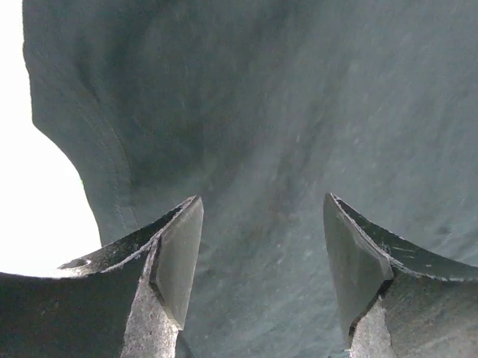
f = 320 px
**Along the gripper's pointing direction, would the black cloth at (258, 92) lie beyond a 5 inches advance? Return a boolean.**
False

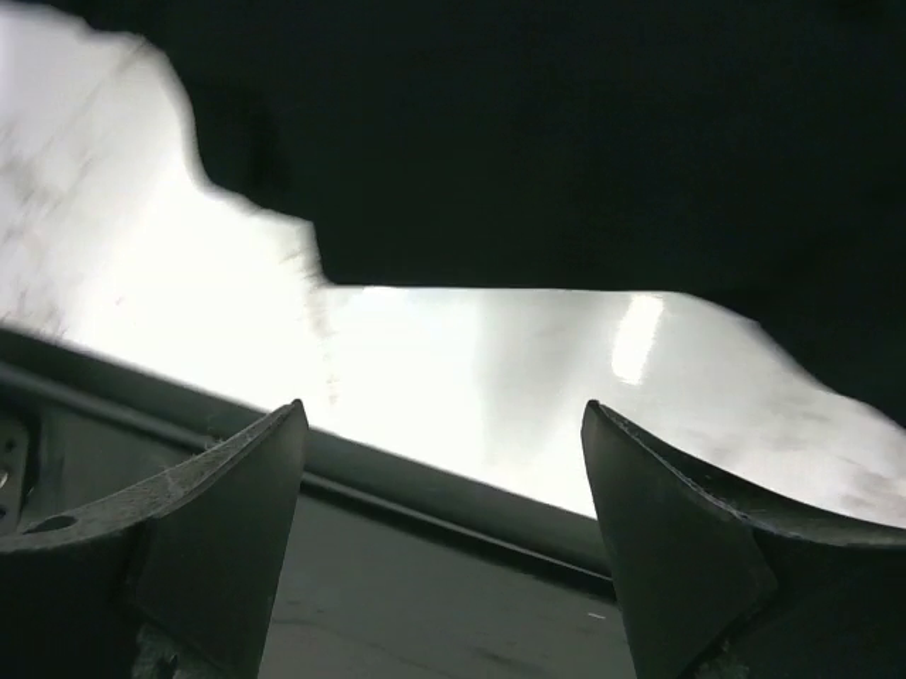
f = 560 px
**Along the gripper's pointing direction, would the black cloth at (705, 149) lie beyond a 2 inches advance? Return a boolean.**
True

